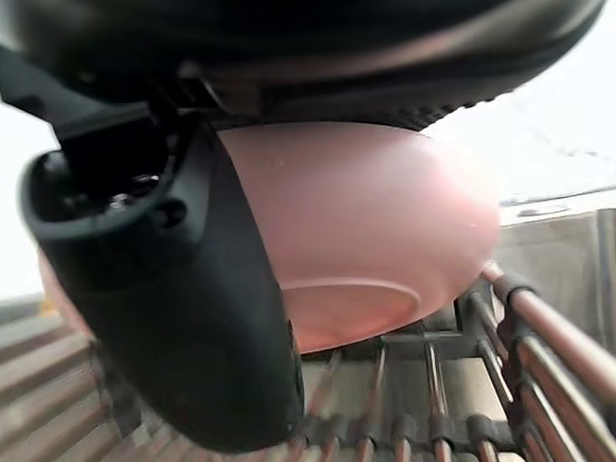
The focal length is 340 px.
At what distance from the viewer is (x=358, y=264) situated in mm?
88

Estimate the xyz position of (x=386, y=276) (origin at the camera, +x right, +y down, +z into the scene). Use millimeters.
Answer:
(21, 13, 92)

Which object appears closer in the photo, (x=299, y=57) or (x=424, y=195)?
(x=299, y=57)

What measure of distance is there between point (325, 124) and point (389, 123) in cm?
1.5

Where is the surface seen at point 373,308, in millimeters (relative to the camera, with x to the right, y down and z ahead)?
(21, 25, 111)

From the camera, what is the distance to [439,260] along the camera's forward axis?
0.321 feet

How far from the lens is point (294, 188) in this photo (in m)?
0.077

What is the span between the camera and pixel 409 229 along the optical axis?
89 millimetres

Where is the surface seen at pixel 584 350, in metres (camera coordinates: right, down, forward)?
(0.058, 0.025, 0.072)

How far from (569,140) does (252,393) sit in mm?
368

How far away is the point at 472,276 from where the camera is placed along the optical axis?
10.8 centimetres

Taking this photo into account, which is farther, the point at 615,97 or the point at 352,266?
the point at 615,97

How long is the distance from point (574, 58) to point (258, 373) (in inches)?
15.32

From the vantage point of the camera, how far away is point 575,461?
0.080 meters

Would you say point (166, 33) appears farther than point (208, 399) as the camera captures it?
No

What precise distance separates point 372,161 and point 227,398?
61 mm

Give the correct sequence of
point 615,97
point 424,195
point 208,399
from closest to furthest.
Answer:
point 208,399, point 424,195, point 615,97

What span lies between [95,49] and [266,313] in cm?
5.2

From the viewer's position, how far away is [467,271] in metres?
0.105

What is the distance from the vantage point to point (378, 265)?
89 millimetres

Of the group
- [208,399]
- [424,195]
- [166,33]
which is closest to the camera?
[166,33]

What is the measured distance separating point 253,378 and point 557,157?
36.0 cm

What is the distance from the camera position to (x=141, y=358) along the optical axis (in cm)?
5.9
